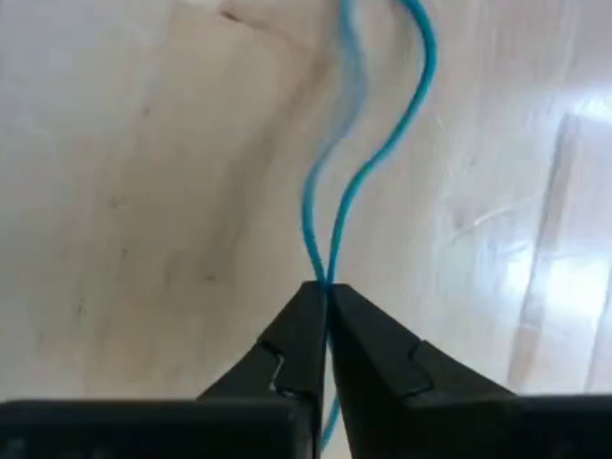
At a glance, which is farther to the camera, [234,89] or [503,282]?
[503,282]

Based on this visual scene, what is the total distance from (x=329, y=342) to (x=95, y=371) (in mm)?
55

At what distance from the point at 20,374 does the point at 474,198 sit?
132mm

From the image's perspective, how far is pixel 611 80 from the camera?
16.8 cm

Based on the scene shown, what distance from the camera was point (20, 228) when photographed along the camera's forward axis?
9.5cm

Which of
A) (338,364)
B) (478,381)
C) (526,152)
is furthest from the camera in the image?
(526,152)

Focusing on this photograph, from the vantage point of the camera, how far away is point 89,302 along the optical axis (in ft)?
0.33

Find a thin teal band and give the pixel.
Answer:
[386,137]

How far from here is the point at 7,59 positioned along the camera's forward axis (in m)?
0.09

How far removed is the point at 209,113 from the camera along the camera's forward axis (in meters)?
0.11

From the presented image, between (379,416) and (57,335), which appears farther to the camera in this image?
(57,335)

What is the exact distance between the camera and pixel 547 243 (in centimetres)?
16.1

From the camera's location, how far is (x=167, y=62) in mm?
105

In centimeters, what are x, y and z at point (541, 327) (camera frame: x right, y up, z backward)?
(8.3, -3.5, -16.3)

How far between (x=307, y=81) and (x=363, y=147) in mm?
24

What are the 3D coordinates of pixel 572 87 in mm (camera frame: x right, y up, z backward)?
(93, 50, -160)

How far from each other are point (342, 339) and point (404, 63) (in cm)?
8.4

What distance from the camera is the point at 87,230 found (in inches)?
3.95
